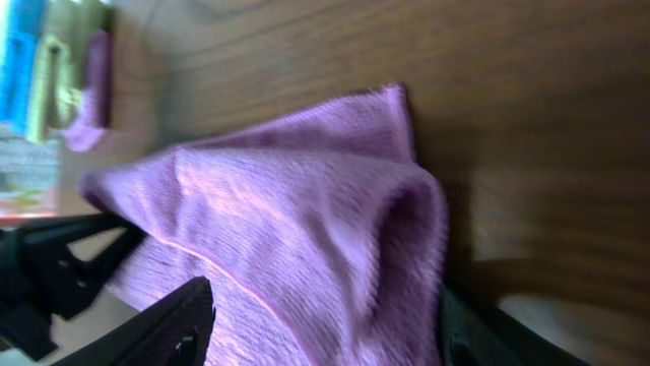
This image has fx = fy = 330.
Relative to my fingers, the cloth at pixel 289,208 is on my left.
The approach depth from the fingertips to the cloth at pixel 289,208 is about 0.031m.
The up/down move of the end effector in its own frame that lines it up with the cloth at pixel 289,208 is 0.013m up.
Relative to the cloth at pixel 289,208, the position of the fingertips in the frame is lower.
